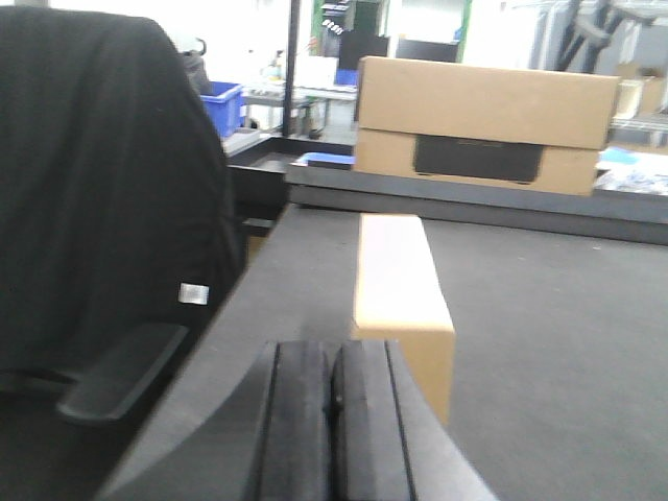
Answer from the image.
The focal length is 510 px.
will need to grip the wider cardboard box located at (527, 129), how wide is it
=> 0.22 meters
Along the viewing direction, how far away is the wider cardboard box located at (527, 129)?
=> 0.97 meters
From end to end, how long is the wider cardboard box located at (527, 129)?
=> 0.46 meters
